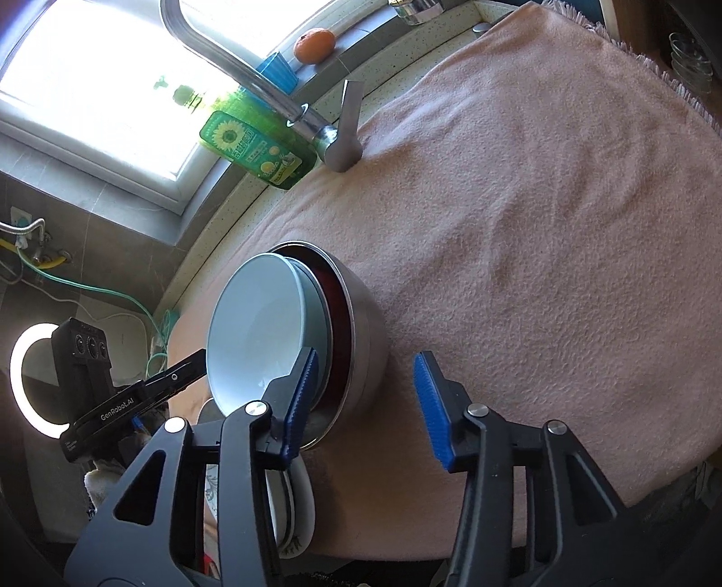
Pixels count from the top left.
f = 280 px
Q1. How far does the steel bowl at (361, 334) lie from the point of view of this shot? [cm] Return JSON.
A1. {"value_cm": 14.3}

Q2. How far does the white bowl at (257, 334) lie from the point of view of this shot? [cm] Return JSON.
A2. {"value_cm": 16.6}

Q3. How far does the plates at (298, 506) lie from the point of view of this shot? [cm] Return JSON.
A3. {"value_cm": 17.2}

